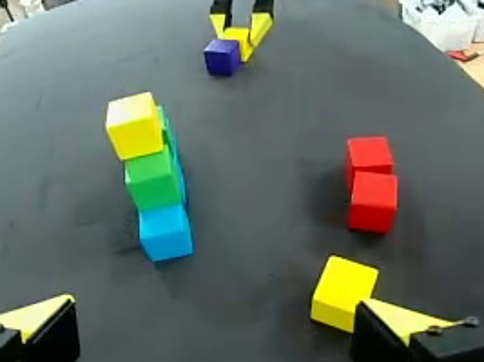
Any idea how wide the green cube at (149,174) is (m)? A rough figure will do.
Answer: 0.03
Next: the green cube at (149,174) or the purple cube at (222,55), which is closer to the camera?
Answer: green cube
If you stretched a string from the green cube at (149,174) straight to the red cube at (374,190), how long would it be (m)? A rough figure will do.
Answer: 0.15
Of the yellow cube at (347,283) and the red cube at (374,190), which lies nearer to the camera?
Answer: yellow cube
The purple cube at (222,55) is how far from the yellow cube at (347,283) (m)? A rough figure will do.
Answer: 0.28
